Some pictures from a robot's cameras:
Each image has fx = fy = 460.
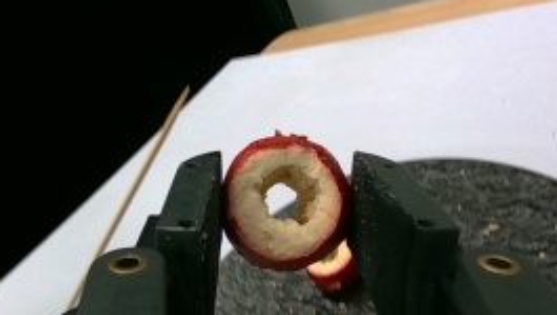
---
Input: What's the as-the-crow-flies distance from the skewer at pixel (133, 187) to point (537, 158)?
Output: Approx. 37.0 centimetres.
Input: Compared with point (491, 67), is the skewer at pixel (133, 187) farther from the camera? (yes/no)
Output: Yes.
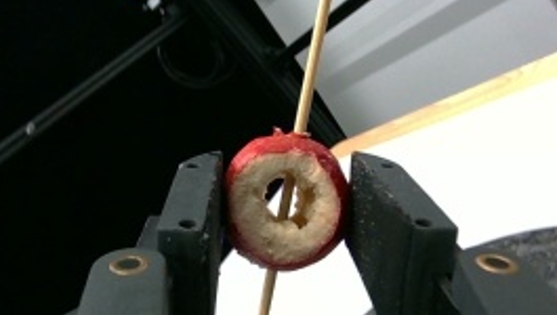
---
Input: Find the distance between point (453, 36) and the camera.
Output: Approx. 154.5 centimetres.
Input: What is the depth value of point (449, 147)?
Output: Approx. 40.2 centimetres.
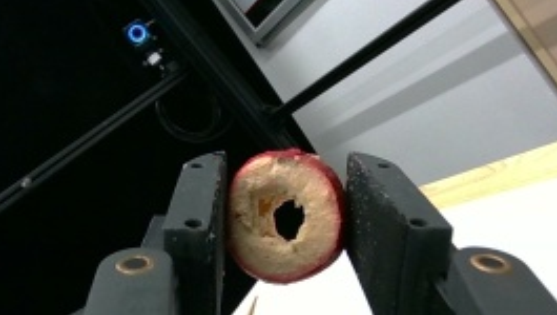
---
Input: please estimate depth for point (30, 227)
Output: Approx. 122.8 centimetres.
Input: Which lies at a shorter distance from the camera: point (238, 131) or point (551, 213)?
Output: Point (551, 213).
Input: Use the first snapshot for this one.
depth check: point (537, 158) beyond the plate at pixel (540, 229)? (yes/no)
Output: Yes.
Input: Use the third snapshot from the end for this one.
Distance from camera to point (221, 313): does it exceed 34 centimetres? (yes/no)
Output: No.
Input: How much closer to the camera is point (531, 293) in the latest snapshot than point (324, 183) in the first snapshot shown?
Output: 3.6 centimetres.
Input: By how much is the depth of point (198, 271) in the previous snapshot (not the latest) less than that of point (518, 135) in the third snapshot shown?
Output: 143.3 centimetres.
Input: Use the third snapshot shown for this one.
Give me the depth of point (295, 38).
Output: Approx. 177.5 centimetres.
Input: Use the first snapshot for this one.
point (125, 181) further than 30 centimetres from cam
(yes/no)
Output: Yes.
